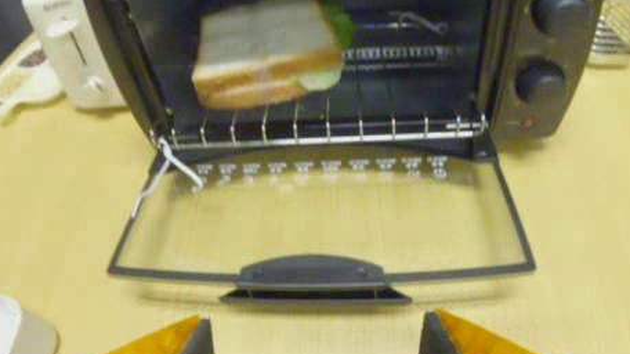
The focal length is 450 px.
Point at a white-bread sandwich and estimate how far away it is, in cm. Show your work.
Location: (268, 43)
Edges: (193, 71), (336, 34)
Apparent span = sqrt((336 - 193)^2 + (71 - 34)^2) = 148 px
Physical span ≈ 10.1 cm
Depth = focal length * physical span / apparent span = 450 * 10.1 / 148 = 30.7 cm
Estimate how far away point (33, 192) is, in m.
0.35
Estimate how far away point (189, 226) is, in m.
0.32
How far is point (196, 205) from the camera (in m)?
0.33
